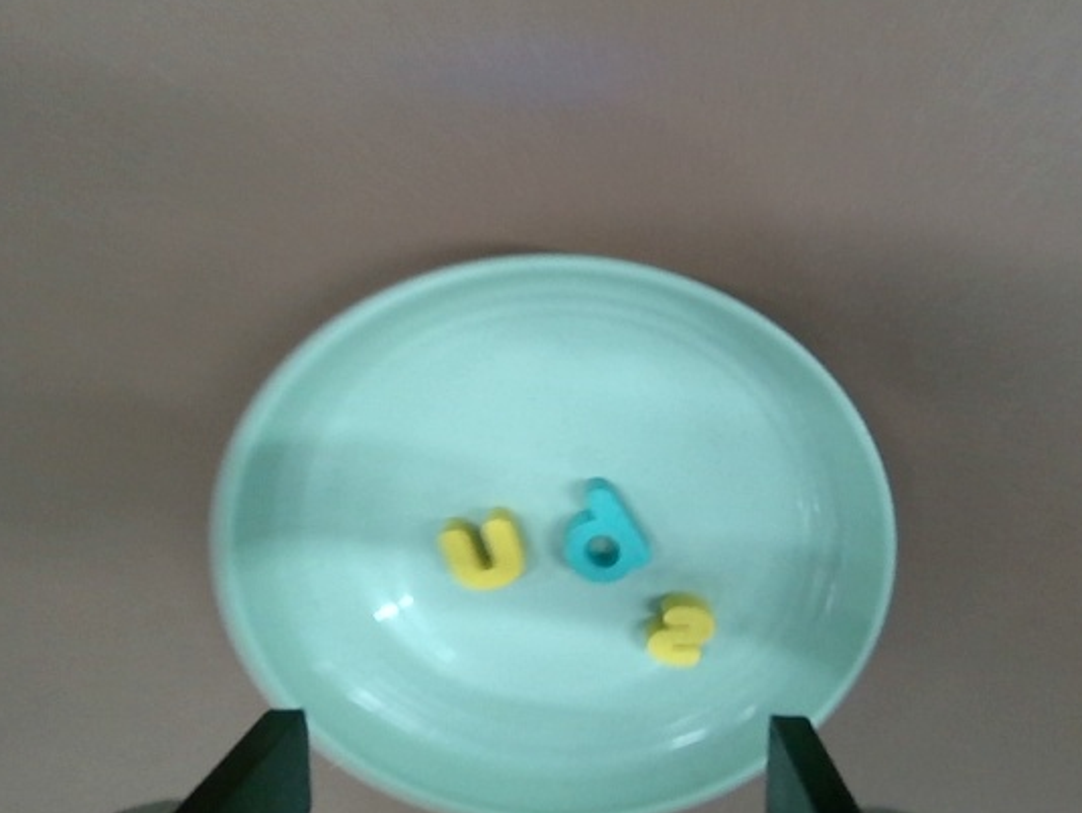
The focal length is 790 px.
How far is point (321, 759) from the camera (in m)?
0.297
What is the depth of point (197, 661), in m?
0.276
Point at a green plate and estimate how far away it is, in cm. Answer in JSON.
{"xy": [450, 384], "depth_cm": 22.5}
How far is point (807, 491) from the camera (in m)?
0.238
